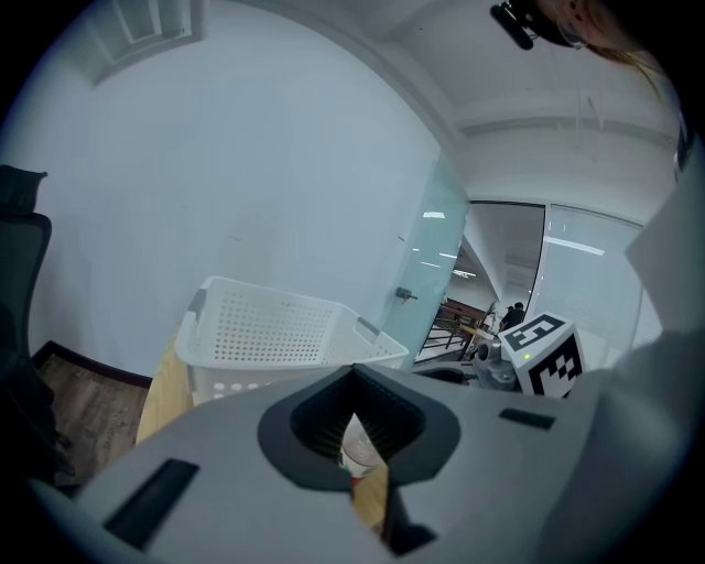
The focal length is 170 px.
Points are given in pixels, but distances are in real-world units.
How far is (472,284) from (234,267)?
529.4 centimetres

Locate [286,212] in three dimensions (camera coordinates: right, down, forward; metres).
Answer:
(-0.332, -0.358, 0.771)

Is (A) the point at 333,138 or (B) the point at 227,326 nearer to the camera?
(B) the point at 227,326

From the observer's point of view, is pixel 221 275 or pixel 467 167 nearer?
pixel 221 275

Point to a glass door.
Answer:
(442,277)

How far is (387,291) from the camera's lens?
1363mm

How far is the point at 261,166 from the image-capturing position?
634mm

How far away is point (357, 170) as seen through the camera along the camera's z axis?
911mm

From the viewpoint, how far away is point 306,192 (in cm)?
79.5

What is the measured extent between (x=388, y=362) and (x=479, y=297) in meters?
5.178

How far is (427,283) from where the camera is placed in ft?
5.270

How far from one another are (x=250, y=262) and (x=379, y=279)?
0.891 meters

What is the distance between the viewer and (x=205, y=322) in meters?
0.234

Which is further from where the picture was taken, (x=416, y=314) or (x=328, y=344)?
(x=416, y=314)

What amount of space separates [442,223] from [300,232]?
1.371m

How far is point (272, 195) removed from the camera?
709 mm

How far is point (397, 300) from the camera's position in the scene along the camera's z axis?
1.337 metres

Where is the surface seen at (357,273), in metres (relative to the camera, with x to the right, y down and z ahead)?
(0.033, -0.062, 1.137)
